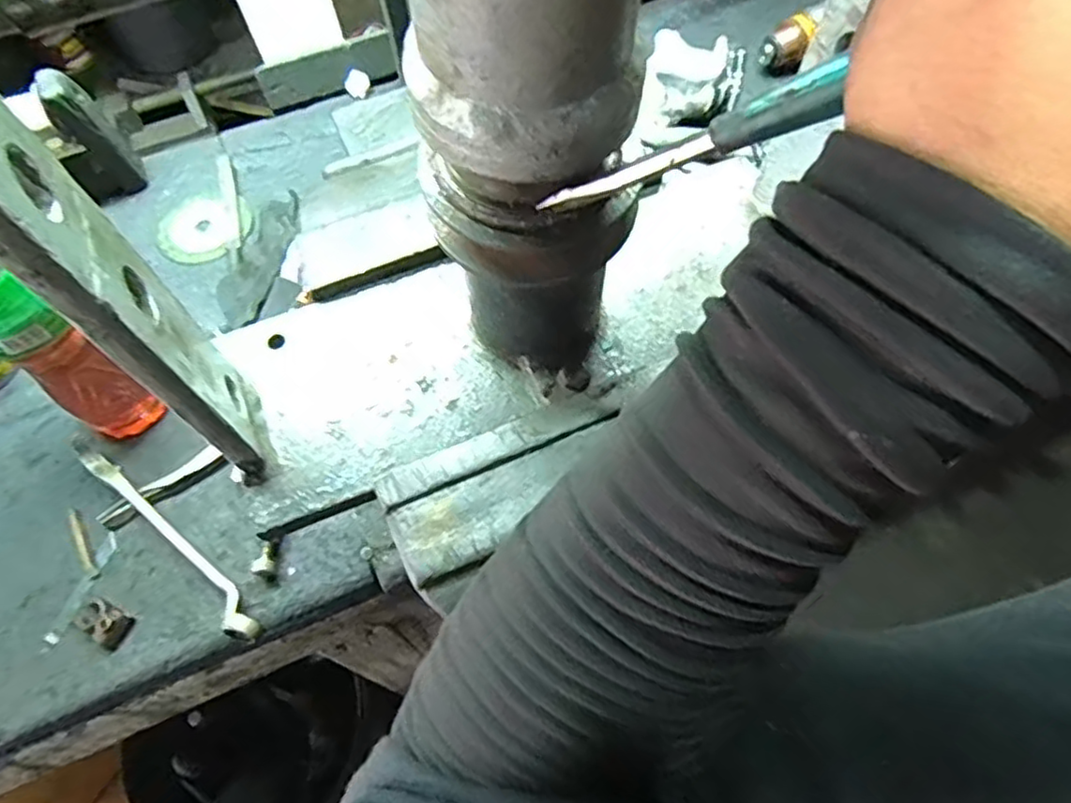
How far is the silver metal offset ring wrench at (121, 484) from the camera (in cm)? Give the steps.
Edges: (94, 450), (254, 639)
Actual span parallel to the image plane ≈ 20.2 cm
Span in pixels = √((254 - 94)² + (639 - 450)²) = 248 px
Focal length ≈ 660 px
Depth = focal length · actual span / span in pixels = 660 · 20.2 / 248 = 53.8 cm
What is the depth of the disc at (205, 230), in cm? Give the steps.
Edges: (158, 229), (254, 229)
Actual span parallel to the image plane ≈ 10.5 cm
Span in pixels = 254 - 158 = 96 px
Depth = focal length · actual span / span in pixels = 660 · 10.5 / 96 = 72.2 cm
